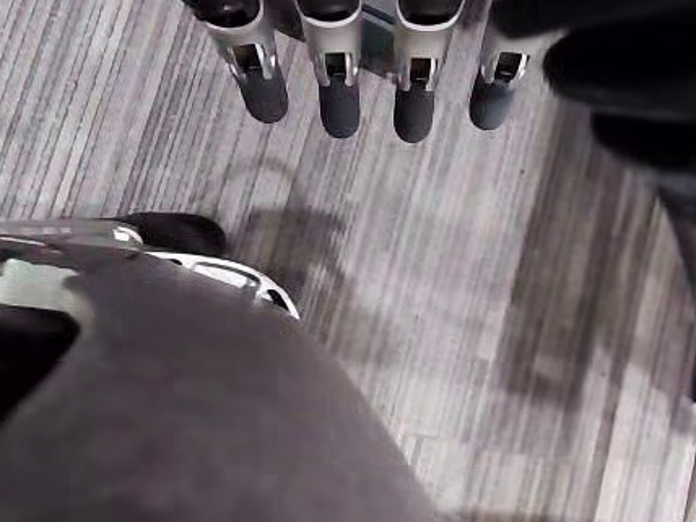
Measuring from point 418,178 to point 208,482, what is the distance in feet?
1.94

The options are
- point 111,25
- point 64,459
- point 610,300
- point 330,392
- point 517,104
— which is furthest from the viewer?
point 610,300

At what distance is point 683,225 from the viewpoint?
75mm

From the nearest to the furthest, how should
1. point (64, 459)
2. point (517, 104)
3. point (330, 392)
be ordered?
point (64, 459), point (330, 392), point (517, 104)

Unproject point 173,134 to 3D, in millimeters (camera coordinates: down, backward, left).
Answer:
(-142, -569, 193)

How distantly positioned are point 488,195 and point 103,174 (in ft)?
1.53

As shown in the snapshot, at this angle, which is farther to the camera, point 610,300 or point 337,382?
point 610,300

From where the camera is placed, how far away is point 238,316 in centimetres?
12.7

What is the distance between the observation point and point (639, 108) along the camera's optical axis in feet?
0.21

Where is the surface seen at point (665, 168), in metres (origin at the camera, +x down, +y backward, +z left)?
(-0.013, -0.067, -0.046)

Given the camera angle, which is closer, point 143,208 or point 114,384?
point 114,384

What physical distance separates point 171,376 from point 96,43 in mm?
567

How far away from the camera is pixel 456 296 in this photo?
25.90 inches

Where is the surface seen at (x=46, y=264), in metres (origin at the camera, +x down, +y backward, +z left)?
(0.001, -0.119, 0.067)

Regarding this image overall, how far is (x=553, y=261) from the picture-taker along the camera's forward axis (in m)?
0.69

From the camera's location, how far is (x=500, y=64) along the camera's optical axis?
13.0cm

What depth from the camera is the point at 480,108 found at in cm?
15.5

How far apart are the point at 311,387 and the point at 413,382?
564 millimetres

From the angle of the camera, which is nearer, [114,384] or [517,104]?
[114,384]

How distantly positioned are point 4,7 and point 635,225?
0.84m

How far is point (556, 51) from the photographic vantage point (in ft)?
0.24

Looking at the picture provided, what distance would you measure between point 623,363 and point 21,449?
824 millimetres

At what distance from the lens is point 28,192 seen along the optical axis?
1.780ft
